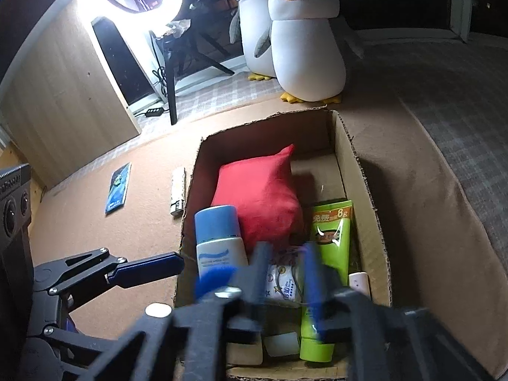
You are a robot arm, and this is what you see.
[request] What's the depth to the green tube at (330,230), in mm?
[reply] ~218 millimetres.
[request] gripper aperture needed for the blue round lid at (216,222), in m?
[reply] ~0.029 metres.
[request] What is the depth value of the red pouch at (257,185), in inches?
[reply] ~8.7 inches.
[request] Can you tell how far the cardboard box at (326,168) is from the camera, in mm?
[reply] ~281 millimetres.
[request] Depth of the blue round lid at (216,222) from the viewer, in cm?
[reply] ~18.9 centimetres.
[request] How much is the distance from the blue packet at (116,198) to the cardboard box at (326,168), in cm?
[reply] ~38.1 centimetres.
